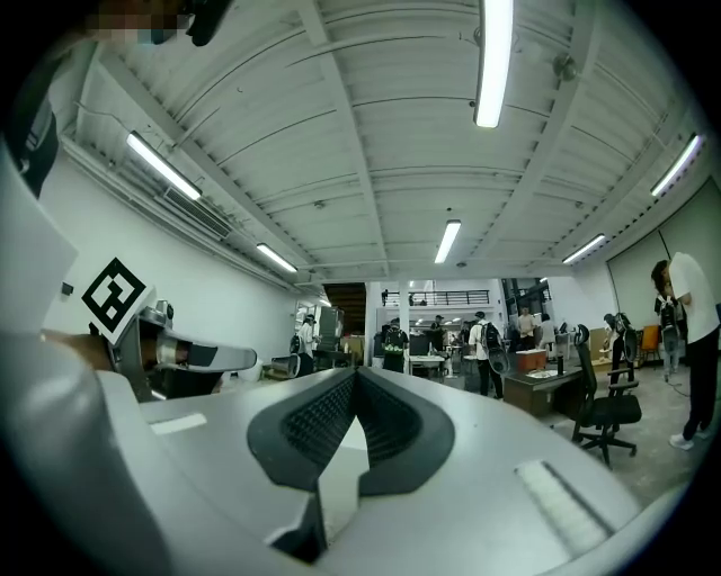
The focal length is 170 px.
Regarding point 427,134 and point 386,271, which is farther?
point 386,271

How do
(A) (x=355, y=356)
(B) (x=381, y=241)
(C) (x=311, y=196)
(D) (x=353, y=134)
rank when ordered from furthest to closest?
(A) (x=355, y=356) > (B) (x=381, y=241) > (C) (x=311, y=196) > (D) (x=353, y=134)

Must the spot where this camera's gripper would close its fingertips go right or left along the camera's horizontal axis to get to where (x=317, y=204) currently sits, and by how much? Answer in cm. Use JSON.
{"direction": "left", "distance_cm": 56.5}

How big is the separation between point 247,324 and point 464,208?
16.626ft

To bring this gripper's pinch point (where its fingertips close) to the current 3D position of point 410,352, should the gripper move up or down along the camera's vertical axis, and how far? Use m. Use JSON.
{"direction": "down", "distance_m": 1.473}

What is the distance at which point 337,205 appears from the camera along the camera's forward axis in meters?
2.218

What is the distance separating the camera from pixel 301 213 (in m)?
2.380

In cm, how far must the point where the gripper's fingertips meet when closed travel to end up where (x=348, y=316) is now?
518.8

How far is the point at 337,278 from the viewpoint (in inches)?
177.14

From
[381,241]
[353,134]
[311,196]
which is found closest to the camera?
[353,134]

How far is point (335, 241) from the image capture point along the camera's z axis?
313.2 cm

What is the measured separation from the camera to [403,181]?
1.768 m

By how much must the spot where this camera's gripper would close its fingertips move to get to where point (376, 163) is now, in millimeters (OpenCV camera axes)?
(197, -1355, 1467)

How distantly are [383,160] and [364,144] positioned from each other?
0.869 ft

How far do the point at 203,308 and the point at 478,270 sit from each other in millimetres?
6151

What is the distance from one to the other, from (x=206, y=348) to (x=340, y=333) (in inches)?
182.00

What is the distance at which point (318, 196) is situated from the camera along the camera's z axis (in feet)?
6.769

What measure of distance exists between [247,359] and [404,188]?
223.7cm

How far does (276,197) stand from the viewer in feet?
6.765

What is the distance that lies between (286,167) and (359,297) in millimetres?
3927

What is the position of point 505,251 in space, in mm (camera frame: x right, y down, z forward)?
(3024, -727, 2859)

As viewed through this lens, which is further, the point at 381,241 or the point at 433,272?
the point at 433,272

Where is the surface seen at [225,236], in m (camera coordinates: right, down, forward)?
(-2.366, -0.887, 2.528)

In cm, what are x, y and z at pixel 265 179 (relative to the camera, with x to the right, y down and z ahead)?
(-115.6, -132.7, 175.3)

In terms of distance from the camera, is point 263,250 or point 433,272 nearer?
point 263,250

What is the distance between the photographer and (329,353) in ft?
12.050

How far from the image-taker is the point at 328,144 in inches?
54.11
